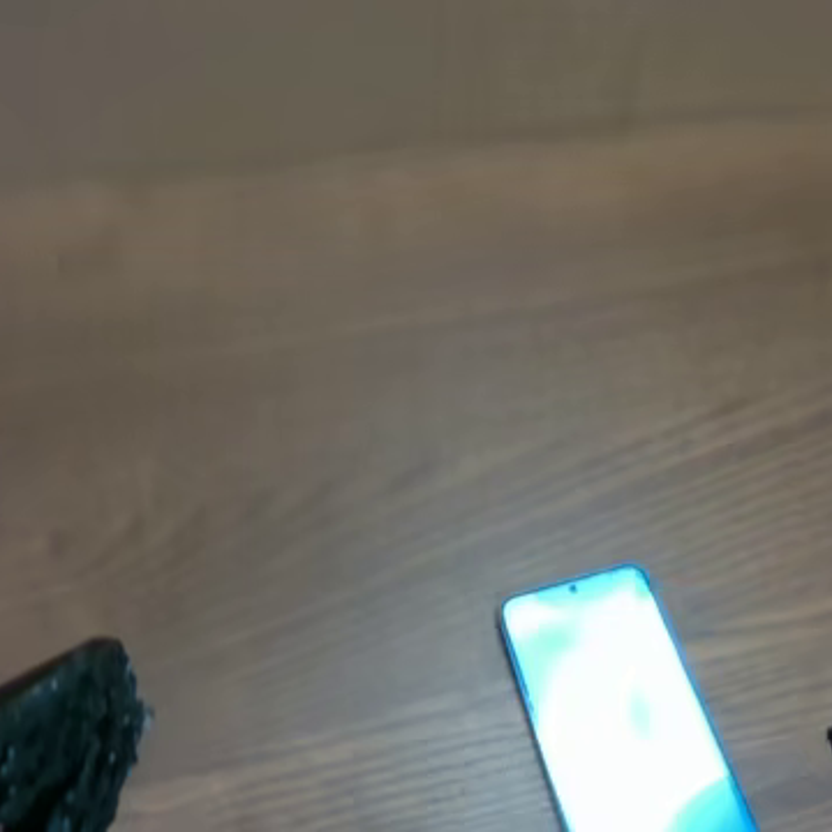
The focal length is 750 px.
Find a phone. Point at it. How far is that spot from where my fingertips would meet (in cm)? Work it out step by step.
Where the fingertips would meet: pixel (495, 683), depth ≈ 9.5 cm
Phone: pixel (632, 754), depth ≈ 31.6 cm
Ahead = object depth − fingertip depth = 31.6 − 9.5 = 22.1 cm
Right of the fingertips ≈ 5.5 cm
Down from the fingertips ≈ 10.9 cm
Distance = √(ahead² + right² + down²) = √(22.1² + 5.5² + 10.9²) = 25.2 cm
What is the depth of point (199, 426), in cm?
39.3
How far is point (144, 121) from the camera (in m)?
0.465
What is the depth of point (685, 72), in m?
0.552
